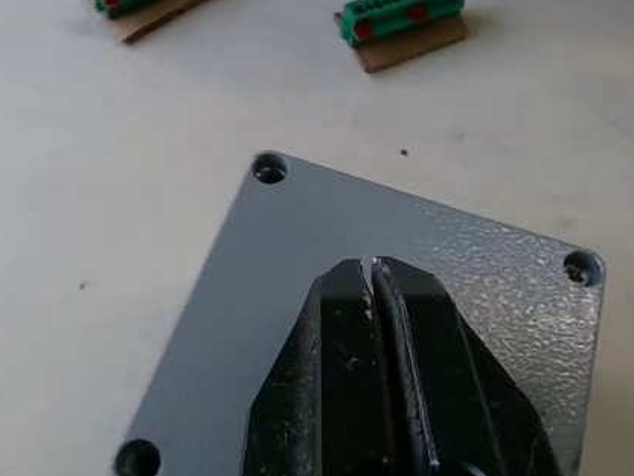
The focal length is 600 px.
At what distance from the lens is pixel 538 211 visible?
0.19 meters

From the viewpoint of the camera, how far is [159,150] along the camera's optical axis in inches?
7.69

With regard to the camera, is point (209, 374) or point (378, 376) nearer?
point (378, 376)

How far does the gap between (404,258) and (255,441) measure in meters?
0.06

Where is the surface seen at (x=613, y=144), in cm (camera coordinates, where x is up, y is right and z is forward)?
(3.2, 10.1, 20.4)

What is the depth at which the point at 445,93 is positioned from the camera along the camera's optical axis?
0.21 m

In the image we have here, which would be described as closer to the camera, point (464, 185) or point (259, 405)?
point (259, 405)

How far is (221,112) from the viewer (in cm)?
20.3

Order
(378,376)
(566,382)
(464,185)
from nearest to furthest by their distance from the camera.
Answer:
(378,376) → (566,382) → (464,185)

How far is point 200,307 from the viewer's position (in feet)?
0.37

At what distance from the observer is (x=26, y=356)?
0.16 m

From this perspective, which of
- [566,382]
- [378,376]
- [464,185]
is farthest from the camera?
[464,185]

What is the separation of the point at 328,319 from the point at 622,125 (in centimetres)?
17.6

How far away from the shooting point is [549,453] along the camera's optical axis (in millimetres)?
63

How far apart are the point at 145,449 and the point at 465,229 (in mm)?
71

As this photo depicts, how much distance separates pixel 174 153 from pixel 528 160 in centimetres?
11.7

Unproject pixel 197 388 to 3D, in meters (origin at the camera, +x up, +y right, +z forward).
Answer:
(-0.027, -0.021, 0.106)

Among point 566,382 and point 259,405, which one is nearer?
point 259,405

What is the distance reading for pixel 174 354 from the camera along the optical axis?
109mm

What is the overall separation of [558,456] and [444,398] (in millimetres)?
45

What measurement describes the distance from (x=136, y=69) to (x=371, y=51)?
0.274 feet

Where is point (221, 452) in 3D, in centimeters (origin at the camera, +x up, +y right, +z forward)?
(-3.6, -1.6, 10.1)

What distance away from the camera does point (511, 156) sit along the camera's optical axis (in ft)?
0.66
